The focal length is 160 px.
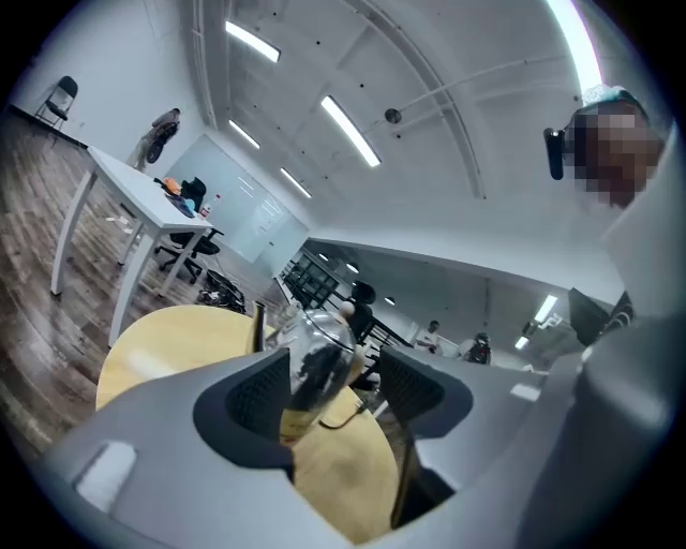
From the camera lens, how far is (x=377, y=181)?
3527 mm

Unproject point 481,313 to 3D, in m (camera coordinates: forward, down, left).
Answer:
(4.412, 1.437, -4.825)

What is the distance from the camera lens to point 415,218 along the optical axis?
280.6cm

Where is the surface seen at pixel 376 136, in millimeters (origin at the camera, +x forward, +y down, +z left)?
(2475, -2535, -675)

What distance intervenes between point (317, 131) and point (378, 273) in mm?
5069

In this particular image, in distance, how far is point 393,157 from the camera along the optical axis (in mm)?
2652

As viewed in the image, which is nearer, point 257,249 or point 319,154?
point 319,154

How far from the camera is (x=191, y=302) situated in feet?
4.080

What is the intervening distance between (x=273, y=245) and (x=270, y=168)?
281.9 centimetres

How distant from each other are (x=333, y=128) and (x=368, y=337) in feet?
13.849

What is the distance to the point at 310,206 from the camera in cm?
612.6

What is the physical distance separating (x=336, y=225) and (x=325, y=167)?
1.842 m

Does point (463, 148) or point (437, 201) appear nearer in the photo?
point (463, 148)

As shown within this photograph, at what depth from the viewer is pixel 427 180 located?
259.0 centimetres

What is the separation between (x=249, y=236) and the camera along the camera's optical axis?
5.153 metres

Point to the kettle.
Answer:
[313,359]

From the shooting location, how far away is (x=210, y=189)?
403.5cm

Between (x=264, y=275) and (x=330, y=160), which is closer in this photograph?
(x=330, y=160)
